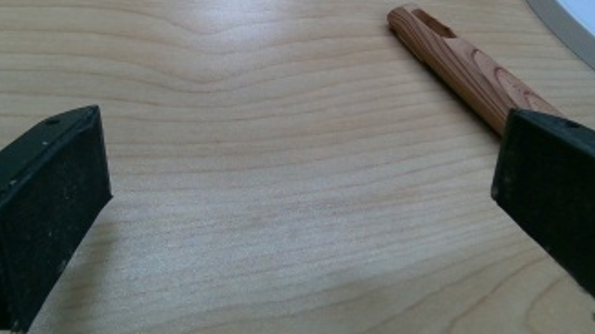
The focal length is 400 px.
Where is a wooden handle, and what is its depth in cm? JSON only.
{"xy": [493, 92], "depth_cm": 15.4}
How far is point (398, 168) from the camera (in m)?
0.138
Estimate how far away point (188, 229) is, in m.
0.110
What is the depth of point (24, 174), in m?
0.060
